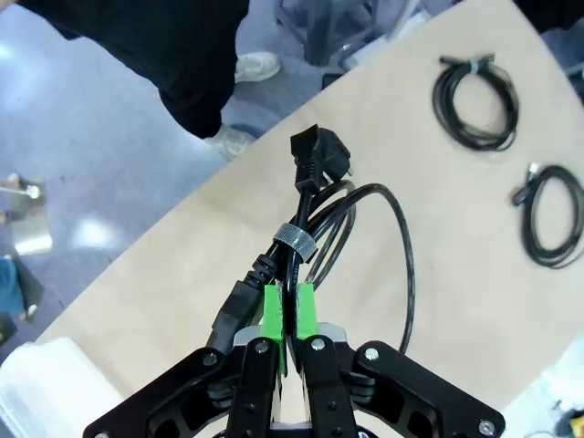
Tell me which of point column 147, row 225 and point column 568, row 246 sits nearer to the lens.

point column 568, row 246

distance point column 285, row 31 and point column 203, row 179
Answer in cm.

~71.9cm

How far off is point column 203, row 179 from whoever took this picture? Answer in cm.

~131.0cm

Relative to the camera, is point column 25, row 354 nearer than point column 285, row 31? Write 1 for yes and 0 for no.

1

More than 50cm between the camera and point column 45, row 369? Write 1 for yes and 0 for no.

0

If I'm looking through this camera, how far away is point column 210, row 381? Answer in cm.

~9.1cm

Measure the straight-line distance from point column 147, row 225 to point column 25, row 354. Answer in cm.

~105.4cm

